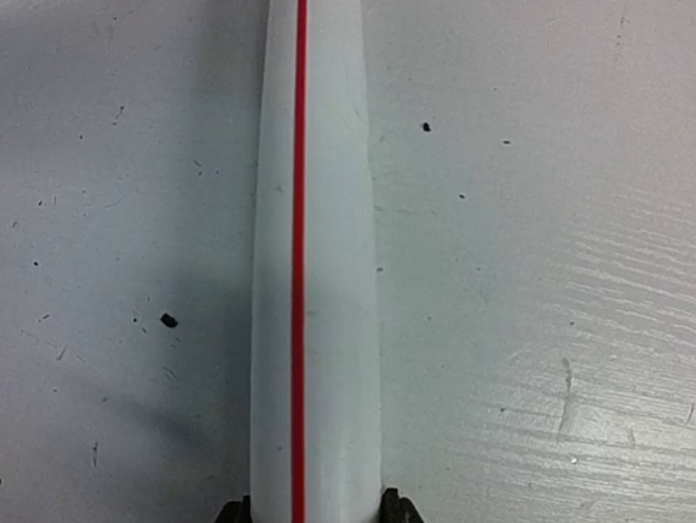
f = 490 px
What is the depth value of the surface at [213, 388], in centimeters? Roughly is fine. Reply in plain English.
The surface at [213, 388] appears at a camera distance of 11 centimeters.

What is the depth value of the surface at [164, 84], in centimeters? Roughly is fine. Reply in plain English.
Relative to the camera, the surface at [164, 84] sits at a depth of 14 centimeters.

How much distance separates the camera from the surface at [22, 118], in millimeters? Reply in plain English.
The distance from the camera to the surface at [22, 118] is 156 millimeters.

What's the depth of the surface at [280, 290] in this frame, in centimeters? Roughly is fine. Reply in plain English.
The estimated depth of the surface at [280, 290] from the camera is 10 centimeters.

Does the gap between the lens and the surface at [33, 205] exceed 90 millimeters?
yes

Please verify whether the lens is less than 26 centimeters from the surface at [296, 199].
yes

